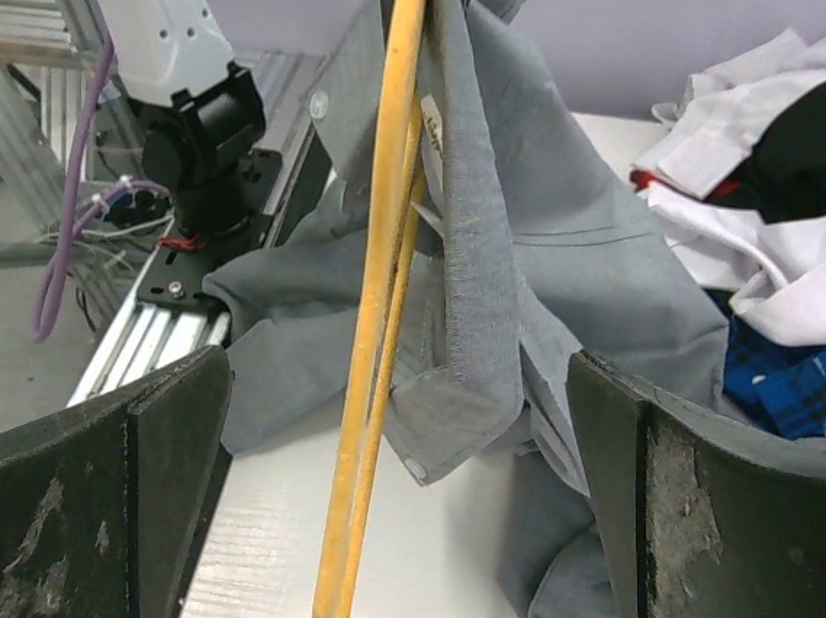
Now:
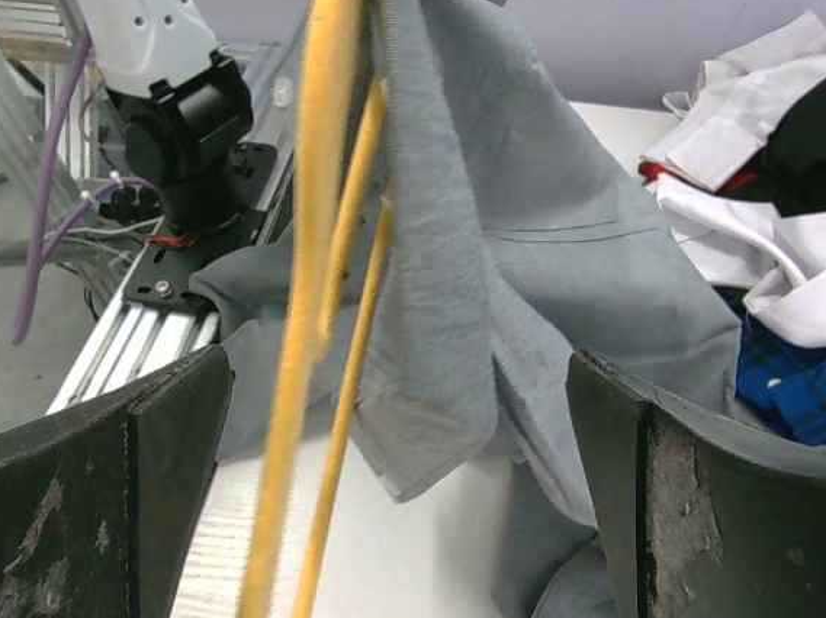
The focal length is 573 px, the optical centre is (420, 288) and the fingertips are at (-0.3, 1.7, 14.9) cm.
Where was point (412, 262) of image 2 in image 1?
[460, 258]
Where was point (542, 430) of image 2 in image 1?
[556, 412]
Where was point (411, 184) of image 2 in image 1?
[461, 191]
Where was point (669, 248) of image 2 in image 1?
[663, 252]
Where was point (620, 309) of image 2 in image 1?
[617, 308]
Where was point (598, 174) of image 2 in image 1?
[597, 182]
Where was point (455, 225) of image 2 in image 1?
[493, 226]
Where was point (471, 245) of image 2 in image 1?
[504, 245]
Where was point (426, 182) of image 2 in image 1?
[472, 189]
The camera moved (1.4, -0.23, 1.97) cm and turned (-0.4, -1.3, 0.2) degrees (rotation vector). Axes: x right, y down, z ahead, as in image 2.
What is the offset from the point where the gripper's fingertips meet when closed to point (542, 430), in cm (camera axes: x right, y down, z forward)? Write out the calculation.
Same point in image 1: (556, 412)
Lens distortion: small
Corrected for the turn = (556, 412) rotated by (0.4, 1.3, -0.2) degrees = (570, 408)
Parallax in x = 570 − 542 = 28 px
Pixels from centre = 570 − 420 = 150 px
Depth = (focal length × move right − pixels from centre × move ahead) / parallax = (573 × 1.4 − 150 × 1.97) / 28 = (802.2 − 295.5) / 28 = 506.7 / 28 = 18.1 cm
Right of the camera = (x − centre x) × depth / focal length = (542 − 420) × 18.1 / 573 = 3.9 cm
Down from the camera = (y − centre y) × depth / focal length = (430 − 288) × 18.1 / 573 = 4.5 cm
Offset = (right, down, depth) − fingertips = (3.9, 4.5, 18.1) − (-0.3, 1.7, 14.9) = (4.2, 2.8, 3.2) cm
If I closed now, would that point be between the fingertips? no
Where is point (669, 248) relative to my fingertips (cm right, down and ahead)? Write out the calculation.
Same point in image 1: (663, 252)
Lens distortion: small
Corrected for the turn = (663, 252) rotated by (0.4, 1.3, -0.2) degrees = (678, 247)
Parallax in x = 678 − 669 = 9 px, too small to triangulate
Depth by eye ≈ 33.5 cm
Right of the camera ≈ 14.7 cm
Down from the camera ≈ -2.4 cm
Offset = (right, down, depth) − fingertips = (14.7, -2.4, 33.5) − (-0.3, 1.7, 14.9) = (15.0, -4.1, 18.6) cm
If I closed now, would that point be between the fingertips? no
